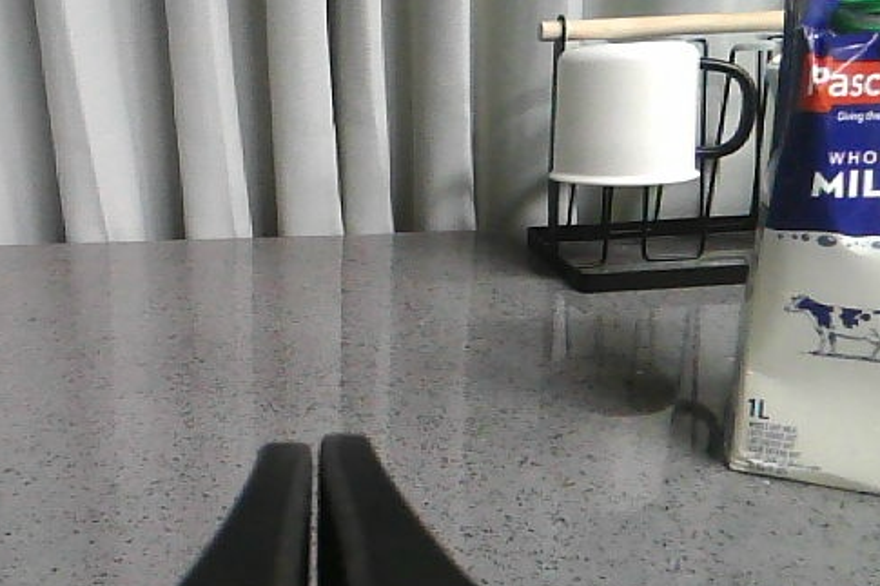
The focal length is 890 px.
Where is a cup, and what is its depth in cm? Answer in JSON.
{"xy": [628, 95], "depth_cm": 55.4}
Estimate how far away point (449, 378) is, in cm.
48.0
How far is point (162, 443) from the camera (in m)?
0.420
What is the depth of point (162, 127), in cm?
78.9
